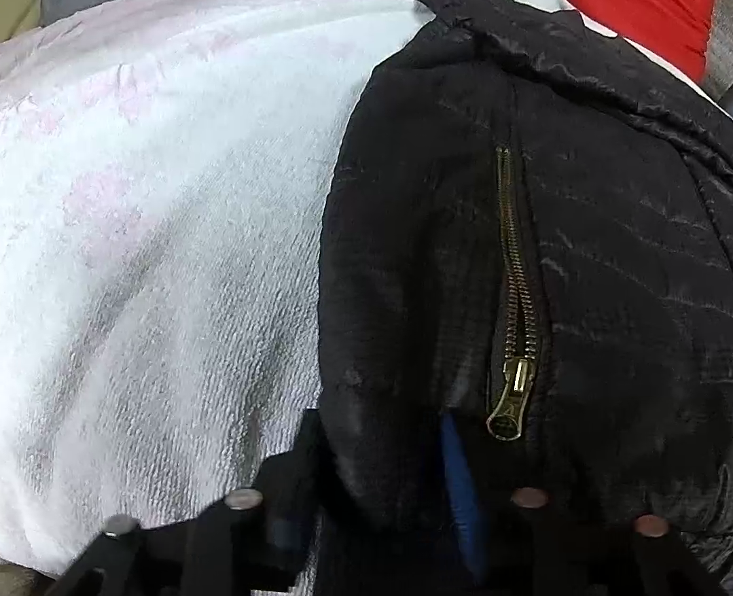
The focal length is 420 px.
**The spot at [240, 378] or the spot at [453, 33]: which one is farther away from the camera?**
From the camera's viewpoint, the farther of the spot at [240, 378] and the spot at [453, 33] is the spot at [453, 33].

**Roughly how far is the spot at [528, 189] from the spot at [240, 378] in the actual scene (metres)?**
The distance from the spot at [528, 189] to the spot at [240, 378] is 0.157 m.

**what is distance of the spot at [202, 321] to the camera
In metres, please.**
Relative to the camera, the spot at [202, 321] sits at a depth of 0.137 m.

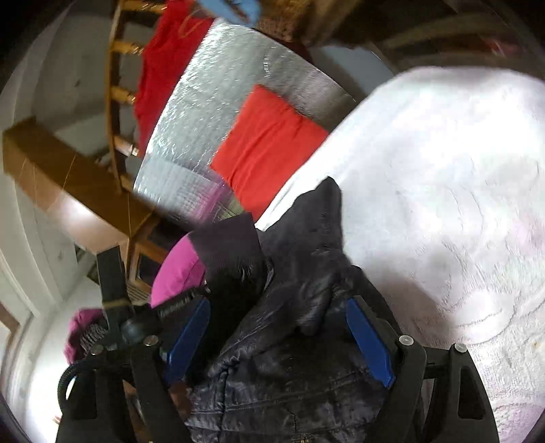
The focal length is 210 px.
**The spot at [326, 253] or the spot at [186, 219]: which one is farther away from the camera?**
From the camera's viewpoint, the farther of the spot at [326, 253] and the spot at [186, 219] is the spot at [186, 219].

**Roughly how far is the spot at [187, 183] from the spot at [326, 253] in the actual scene (metres)?**
The distance from the spot at [187, 183] to the spot at [326, 253] is 0.894 m.

**what is distance of the spot at [315, 71] to the camera
In metres, please.**
Relative to the camera, the spot at [315, 71] sits at a depth of 0.589 m.

